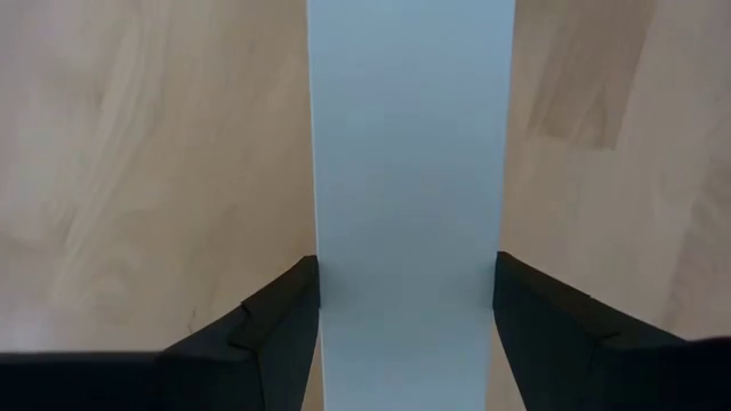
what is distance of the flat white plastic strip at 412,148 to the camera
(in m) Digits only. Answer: 0.094
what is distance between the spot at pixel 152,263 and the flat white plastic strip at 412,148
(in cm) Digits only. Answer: 16.5
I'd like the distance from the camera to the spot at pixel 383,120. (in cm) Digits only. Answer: 9.3
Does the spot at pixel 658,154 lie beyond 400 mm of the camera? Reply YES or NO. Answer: NO
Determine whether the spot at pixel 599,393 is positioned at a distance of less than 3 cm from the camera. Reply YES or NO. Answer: NO
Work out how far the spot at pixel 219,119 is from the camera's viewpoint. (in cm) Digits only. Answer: 19.2
